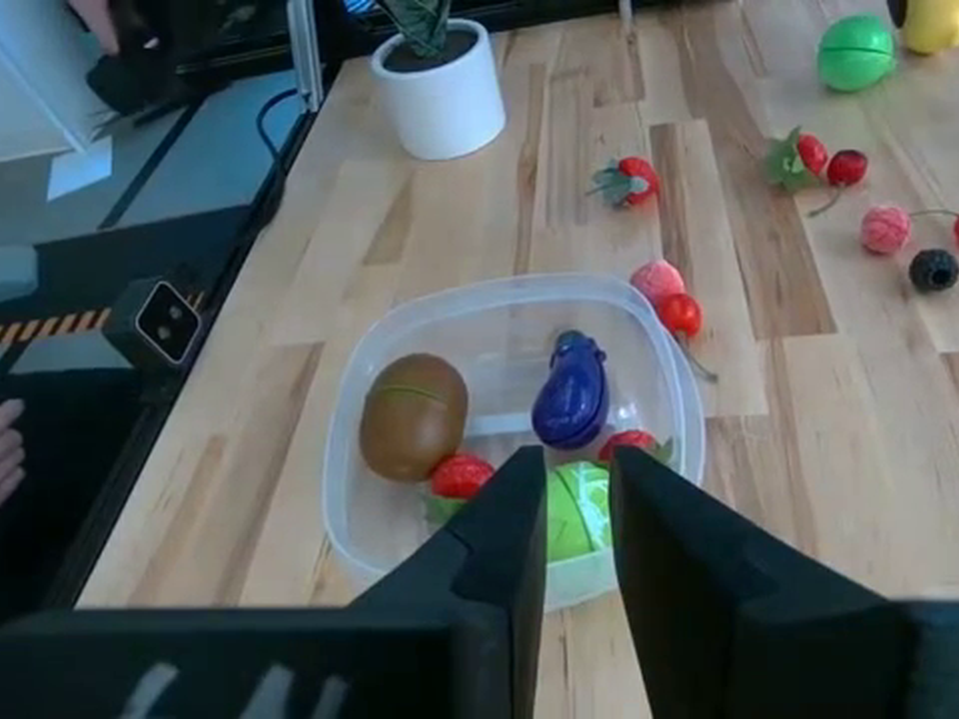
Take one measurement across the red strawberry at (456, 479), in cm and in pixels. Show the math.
Physical span ~ 2.6 cm
Opposite edges: (439, 497), (479, 457)
Span in pixels = sqrt((479 - 439)**2 + (497 - 457)**2) = 57 px
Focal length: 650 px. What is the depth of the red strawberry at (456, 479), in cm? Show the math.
Depth = focal length * physical span / span in pixels = 650 * 2.6 / 57 = 29.6 cm
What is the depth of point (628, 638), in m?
0.273
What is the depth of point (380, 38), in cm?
70.2
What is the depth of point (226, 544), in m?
0.340
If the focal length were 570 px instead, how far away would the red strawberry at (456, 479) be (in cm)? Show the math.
Depth = focal length * physical span / span in pixels = 570 * 2.6 / 57 = 26.0 cm
